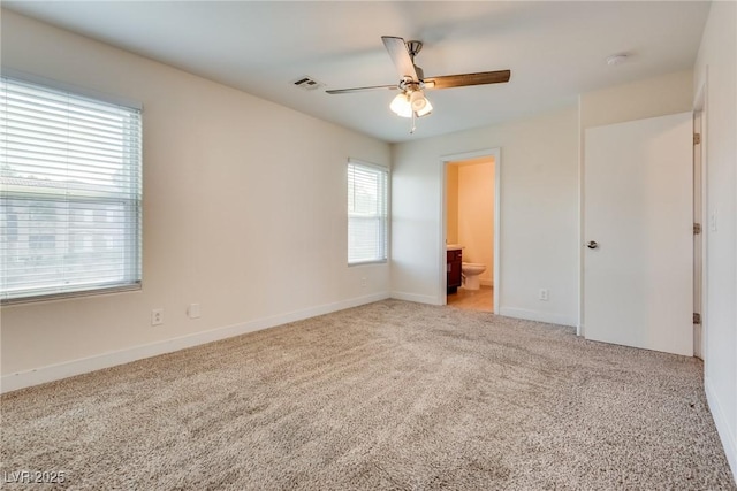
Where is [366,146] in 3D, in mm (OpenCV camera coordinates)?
(-25, -1438, 4945)

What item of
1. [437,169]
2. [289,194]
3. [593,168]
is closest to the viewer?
[593,168]

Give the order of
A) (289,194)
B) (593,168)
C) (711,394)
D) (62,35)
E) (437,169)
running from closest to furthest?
1. (711,394)
2. (62,35)
3. (593,168)
4. (289,194)
5. (437,169)

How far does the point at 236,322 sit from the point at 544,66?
11.9ft

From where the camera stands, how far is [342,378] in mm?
2412

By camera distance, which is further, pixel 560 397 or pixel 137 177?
pixel 137 177

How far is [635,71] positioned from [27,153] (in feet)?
15.3

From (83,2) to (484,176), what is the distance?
6120 millimetres

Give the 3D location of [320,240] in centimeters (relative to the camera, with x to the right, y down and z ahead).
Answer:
(-60, -6, 430)

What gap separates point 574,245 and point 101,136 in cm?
453

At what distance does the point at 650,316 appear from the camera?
302 cm

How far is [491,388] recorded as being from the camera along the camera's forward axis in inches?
88.8

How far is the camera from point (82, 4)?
6.89 feet

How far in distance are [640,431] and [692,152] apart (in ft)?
7.88

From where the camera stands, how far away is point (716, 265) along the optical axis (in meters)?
1.90

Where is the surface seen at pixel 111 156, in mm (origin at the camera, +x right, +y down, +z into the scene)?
(-1966, -677, 2602)

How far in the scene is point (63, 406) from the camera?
202 centimetres

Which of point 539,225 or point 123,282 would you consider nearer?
point 123,282

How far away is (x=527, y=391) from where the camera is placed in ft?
7.24

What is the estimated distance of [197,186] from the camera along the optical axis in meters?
3.10

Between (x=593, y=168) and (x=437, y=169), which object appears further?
(x=437, y=169)

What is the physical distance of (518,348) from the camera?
303 centimetres

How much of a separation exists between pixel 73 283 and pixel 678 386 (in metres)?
4.25
